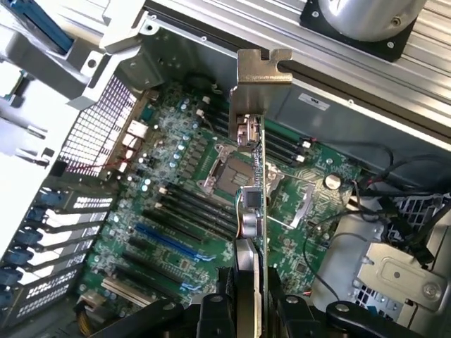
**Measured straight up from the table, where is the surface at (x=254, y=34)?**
0.000 m

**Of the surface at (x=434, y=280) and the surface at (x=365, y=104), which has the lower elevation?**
The surface at (x=434, y=280)

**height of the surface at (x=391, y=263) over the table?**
0.096 m

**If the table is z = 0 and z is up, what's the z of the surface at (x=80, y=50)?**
0.027 m

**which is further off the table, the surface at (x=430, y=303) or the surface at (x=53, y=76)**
The surface at (x=430, y=303)

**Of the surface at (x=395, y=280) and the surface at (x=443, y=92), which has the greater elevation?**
The surface at (x=395, y=280)

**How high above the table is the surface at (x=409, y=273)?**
0.096 m

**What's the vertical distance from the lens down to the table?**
0.390 m

